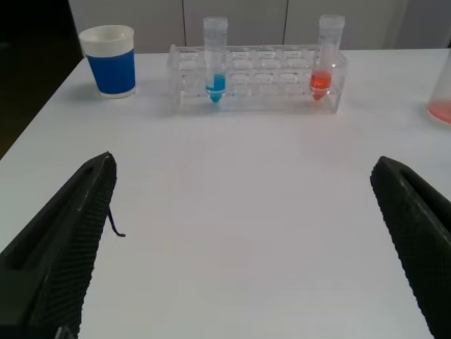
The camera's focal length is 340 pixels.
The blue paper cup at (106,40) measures 6.5 centimeters across.
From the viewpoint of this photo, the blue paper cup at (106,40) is 50.6 centimeters away.
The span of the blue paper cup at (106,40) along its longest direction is 10.7 centimeters.
